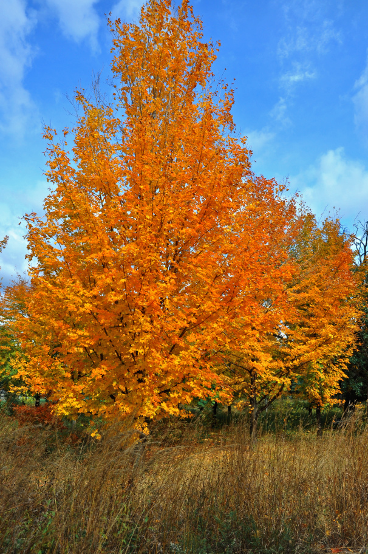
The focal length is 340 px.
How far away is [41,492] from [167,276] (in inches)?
151

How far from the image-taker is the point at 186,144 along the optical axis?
6803 mm

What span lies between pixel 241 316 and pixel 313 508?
4373 millimetres

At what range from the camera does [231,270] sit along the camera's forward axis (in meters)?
6.86

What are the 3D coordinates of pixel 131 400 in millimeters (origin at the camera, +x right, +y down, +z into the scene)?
(-944, 2228, 6070)

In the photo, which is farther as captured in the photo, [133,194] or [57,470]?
[133,194]

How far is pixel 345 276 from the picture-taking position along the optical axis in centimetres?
1244

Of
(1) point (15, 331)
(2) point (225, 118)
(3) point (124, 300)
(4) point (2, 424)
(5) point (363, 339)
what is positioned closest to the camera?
(4) point (2, 424)

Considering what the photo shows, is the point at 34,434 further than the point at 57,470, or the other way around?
the point at 34,434

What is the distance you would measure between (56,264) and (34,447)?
3.47 m

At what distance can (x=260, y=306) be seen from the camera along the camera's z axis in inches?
385

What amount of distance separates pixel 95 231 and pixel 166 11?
16.8 ft

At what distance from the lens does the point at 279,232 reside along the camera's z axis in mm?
10982

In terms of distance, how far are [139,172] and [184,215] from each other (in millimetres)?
1152

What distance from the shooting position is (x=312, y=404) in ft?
50.7

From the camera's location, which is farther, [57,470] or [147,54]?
[147,54]

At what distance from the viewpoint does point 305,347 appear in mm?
10030

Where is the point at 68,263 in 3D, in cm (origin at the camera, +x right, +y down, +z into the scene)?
(-220, -26, 658)

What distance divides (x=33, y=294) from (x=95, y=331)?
1633mm

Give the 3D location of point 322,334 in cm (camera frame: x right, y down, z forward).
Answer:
(440, 182, 1058)

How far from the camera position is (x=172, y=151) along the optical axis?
687cm

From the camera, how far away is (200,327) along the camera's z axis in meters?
6.42

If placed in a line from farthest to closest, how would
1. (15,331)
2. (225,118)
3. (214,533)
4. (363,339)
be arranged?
(363,339), (15,331), (225,118), (214,533)
